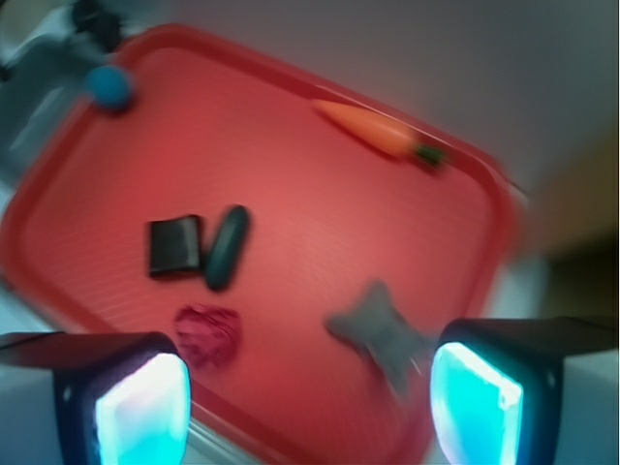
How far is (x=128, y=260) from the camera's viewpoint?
0.299 metres

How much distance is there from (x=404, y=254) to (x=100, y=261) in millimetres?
289

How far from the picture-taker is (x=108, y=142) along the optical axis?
0.330 meters

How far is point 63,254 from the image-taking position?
0.987 ft

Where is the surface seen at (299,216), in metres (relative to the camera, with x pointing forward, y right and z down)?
(0.308, 0.005, -0.020)

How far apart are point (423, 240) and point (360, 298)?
0.276ft

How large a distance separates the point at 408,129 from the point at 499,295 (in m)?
0.181

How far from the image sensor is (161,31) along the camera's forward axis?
0.356m

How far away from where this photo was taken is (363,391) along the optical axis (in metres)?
0.269

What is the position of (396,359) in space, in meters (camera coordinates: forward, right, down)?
(0.254, 0.082, 0.099)

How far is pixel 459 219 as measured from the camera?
30.6cm

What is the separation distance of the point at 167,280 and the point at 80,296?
85mm

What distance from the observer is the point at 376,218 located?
307mm

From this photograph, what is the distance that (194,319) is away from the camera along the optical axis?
0.248 metres

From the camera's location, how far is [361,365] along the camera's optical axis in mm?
274

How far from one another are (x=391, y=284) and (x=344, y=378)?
93mm

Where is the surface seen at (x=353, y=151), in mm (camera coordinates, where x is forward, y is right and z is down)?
(325, 60, -87)

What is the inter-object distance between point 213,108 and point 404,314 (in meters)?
0.283
